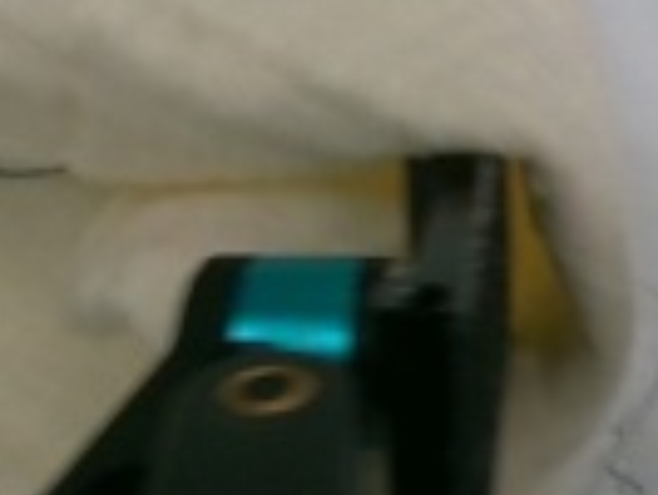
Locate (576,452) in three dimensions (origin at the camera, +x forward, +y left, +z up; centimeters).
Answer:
(13.5, -3.1, -2.6)

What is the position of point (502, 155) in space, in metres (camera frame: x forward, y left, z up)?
(0.107, -0.018, 0.009)

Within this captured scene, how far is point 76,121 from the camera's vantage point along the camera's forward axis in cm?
13.8

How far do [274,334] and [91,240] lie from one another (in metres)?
0.069

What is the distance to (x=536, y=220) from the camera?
0.115 metres

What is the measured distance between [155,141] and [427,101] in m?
0.035

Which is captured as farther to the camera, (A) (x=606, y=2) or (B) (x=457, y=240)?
(A) (x=606, y=2)

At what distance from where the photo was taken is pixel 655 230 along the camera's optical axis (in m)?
0.146

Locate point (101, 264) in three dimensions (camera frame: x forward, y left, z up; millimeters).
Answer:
(136, 26, -2)

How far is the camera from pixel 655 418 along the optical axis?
0.136 m

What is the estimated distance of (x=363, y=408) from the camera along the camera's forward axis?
0.075m

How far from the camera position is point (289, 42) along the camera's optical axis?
0.423ft

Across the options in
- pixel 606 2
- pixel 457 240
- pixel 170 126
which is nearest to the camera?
pixel 457 240

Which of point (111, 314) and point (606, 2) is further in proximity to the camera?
point (606, 2)

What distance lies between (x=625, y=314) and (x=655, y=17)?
0.175 feet

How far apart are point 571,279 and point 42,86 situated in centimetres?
6.8

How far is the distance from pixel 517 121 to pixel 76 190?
0.208ft

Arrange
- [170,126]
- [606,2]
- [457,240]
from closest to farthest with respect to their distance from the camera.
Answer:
[457,240], [170,126], [606,2]

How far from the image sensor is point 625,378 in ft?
0.447

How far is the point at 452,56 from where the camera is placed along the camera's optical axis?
4.87 inches

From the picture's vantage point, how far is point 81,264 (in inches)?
5.51
